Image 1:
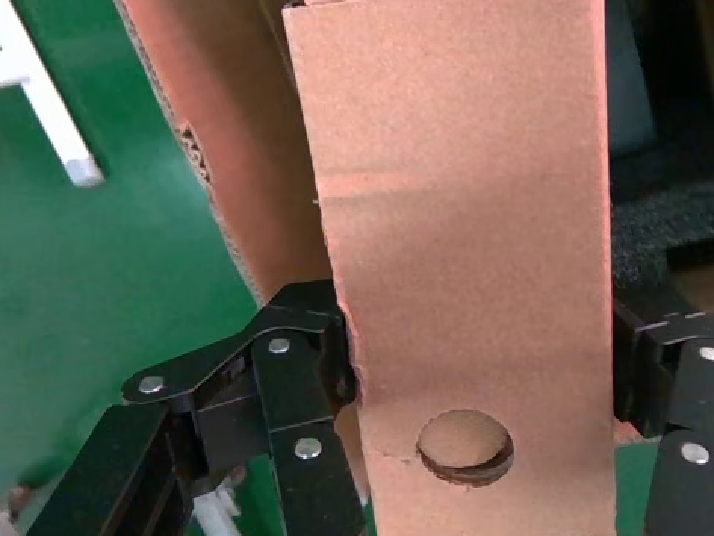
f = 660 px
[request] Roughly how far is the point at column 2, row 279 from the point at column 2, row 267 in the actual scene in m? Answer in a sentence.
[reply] The point at column 2, row 279 and the point at column 2, row 267 are 0.04 m apart.
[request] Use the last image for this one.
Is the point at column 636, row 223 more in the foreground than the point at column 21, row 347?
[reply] yes
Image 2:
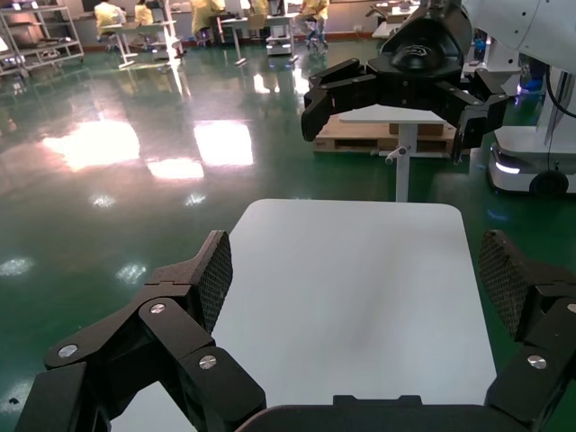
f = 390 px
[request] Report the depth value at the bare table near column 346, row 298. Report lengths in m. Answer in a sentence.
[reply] The bare table near column 346, row 298 lies at roughly 0.78 m from the camera.
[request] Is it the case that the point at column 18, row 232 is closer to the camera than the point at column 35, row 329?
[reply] no
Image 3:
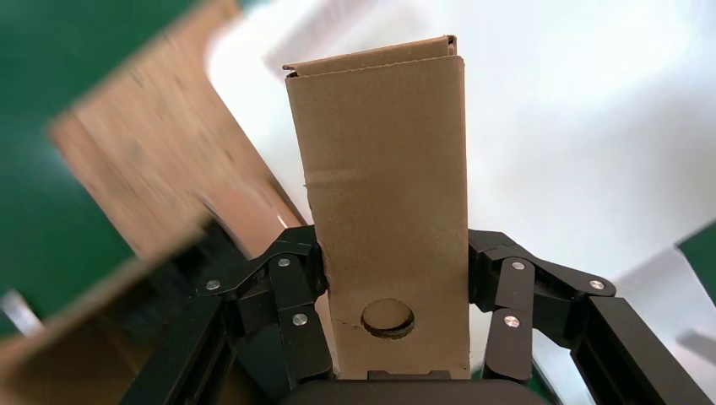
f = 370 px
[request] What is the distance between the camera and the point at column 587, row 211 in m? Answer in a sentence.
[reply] Looking through the camera, the point at column 587, row 211 is about 0.46 m away.
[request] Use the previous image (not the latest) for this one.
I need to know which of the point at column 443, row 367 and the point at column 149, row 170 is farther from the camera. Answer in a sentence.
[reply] Of the point at column 443, row 367 and the point at column 149, row 170, the one farther from the camera is the point at column 149, row 170.
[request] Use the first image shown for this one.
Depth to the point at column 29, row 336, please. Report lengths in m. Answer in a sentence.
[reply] The camera sees the point at column 29, row 336 at a depth of 1.76 m.
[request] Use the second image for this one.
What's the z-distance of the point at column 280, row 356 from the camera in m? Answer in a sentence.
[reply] The distance between the lens and the point at column 280, row 356 is 0.67 m.
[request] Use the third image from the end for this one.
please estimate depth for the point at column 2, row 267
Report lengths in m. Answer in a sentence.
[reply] Measured from the camera, the point at column 2, row 267 is 1.67 m away.
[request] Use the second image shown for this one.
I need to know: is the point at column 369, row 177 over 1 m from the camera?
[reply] yes
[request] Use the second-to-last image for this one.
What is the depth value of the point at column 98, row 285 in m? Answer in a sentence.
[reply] The z-distance from the camera to the point at column 98, row 285 is 2.21 m.
